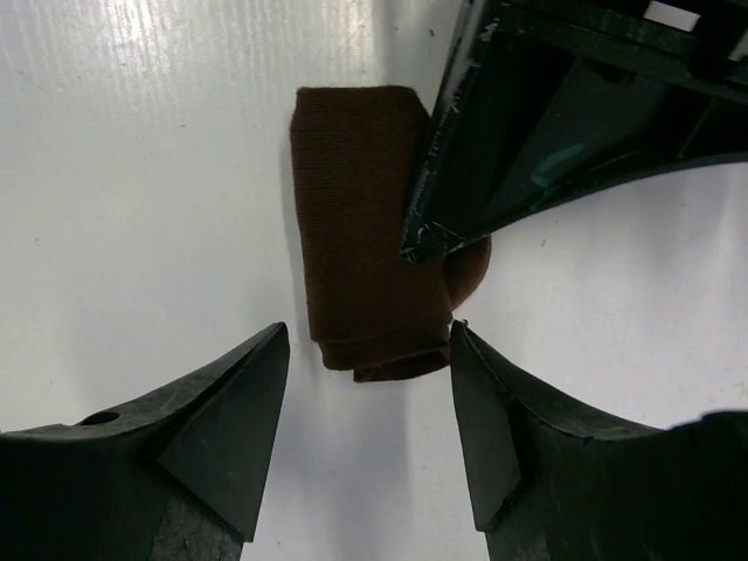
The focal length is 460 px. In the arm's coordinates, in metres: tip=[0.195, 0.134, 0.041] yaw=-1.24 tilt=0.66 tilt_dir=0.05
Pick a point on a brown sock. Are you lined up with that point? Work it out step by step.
Brown sock: pixel (378, 306)
Where the gripper would land, going straight down: (364, 330)
Gap right in the picture ≈ 0.006 m
Gap up in the picture ≈ 0.008 m
Picture right, in the arm's axes = (cos(yaw), sin(yaw)) = (cos(-1.24), sin(-1.24)) = (0.325, -0.946)
Picture up, in the arm's axes = (-sin(yaw), cos(yaw)) = (0.946, 0.325)
Move = gap right × picture right + gap up × picture up = 0.006 × (0.325, -0.946) + 0.008 × (0.946, 0.325) = (0.010, -0.003) m
Target = tip + move = (0.195, 0.134) + (0.010, -0.003) = (0.205, 0.131) m
Length of the move = √(0.010² + (-0.003)²) = 0.010 m
Lined up (within 0.02 m)? 0.010 < 0.02, so yes
